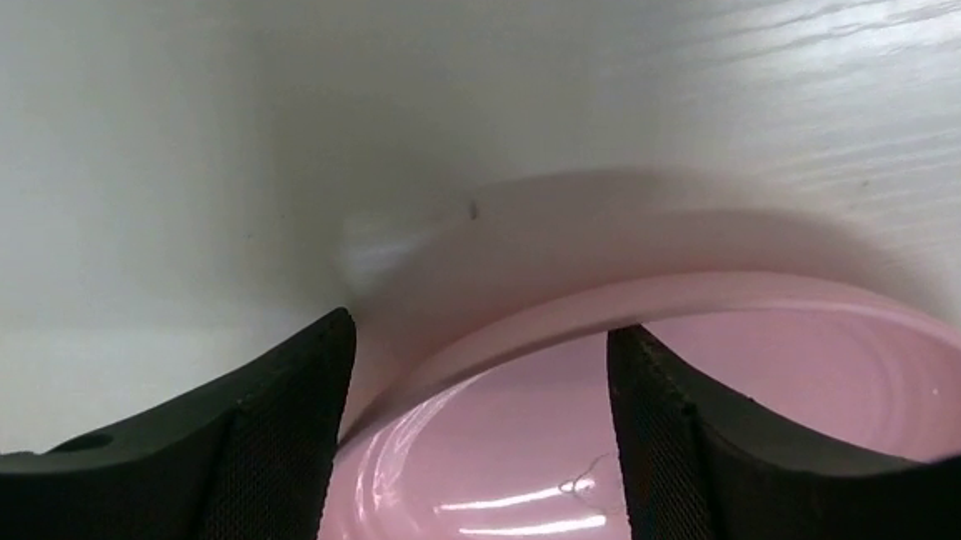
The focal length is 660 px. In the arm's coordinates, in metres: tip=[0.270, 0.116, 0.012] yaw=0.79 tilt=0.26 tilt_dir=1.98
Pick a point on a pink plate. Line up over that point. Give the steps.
Pink plate: pixel (736, 355)
Where the gripper would land: (476, 320)
Offset right in the image ≈ 0.063 m
Offset up in the image ≈ -0.012 m
Image right, in the arm's axes = (cos(yaw), sin(yaw)) = (cos(0.79), sin(0.79)) = (0.704, 0.710)
Image up, in the arm's axes = (-sin(yaw), cos(yaw)) = (-0.710, 0.704)
Move = offset right · image right + offset up · image up = 0.063 · (0.704, 0.710) + (-0.012) · (-0.710, 0.704) = (0.053, 0.036) m
Target = tip + move = (0.270, 0.116) + (0.053, 0.036) = (0.323, 0.152) m
Distance to move = √(0.053² + 0.036²) = 0.064 m
Lined up already (within 0.02 m)? 0.064 ≥ 0.02, so no
